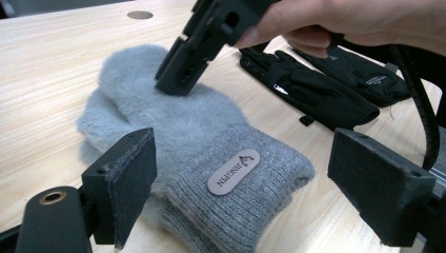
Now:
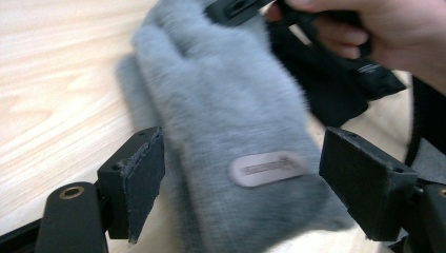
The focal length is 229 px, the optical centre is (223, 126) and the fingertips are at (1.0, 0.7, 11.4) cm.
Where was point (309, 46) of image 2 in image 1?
[314, 71]
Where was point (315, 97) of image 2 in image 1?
[323, 110]
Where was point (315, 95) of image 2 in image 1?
[323, 109]
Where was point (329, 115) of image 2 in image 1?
[339, 124]
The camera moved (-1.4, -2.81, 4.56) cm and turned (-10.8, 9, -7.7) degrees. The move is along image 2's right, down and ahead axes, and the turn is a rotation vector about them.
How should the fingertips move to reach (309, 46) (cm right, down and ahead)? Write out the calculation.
Match in image 1: (314, 71)
Lens distortion: small
With the camera's turn undone = (314, 71) rotated by (10.8, -9, 7.7) degrees = (288, 38)
Parallax in x = 288 − 309 = -21 px
Pixels from centre = 288 − 223 = 65 px
Depth = (focal length × move right − pixels from centre × move ahead) / parallax = (229 × (-1.4) − 65 × 4.56) / (-21) = (-320.6 − 296.4) / (-21) = -617 / (-21) = 29.4 cm
Right of the camera ≈ 11.2 cm
Down from the camera ≈ -10.3 cm
From the fingertips = (right, down, depth) − fingertips = (11.2, -10.3, 29.4) − (1.0, 0.7, 11.4) = (10.2, -11.0, 18.0) cm
Between the fingers? no
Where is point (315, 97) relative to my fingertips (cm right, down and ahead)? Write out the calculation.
Match in image 1: (323, 110)
Lens distortion: small
With the camera's turn undone = (323, 110) rotated by (10.8, -9, 7.7) degrees = (289, 79)
Parallax in x = 289 − 315 = -26 px
Pixels from centre = 289 − 223 = 66 px
Depth = (focal length × move right − pixels from centre × move ahead) / parallax = (229 × (-1.4) − 66 × 4.56) / (-26) = (-320.6 − 300.96) / (-26) = -621.56 / (-26) = 23.9 cm
Right of the camera = (x − centre x) × depth / focal length = (315 − 223) × 23.9 / 229 = 9.6 cm
Down from the camera = (y − centre y) × depth / focal length = (97 − 126) × 23.9 / 229 = -3.0 cm
From the fingertips = (right, down, depth) − fingertips = (9.6, -3.0, 23.9) − (1.0, 0.7, 11.4) = (8.6, -3.7, 12.5) cm
Between the fingers? no
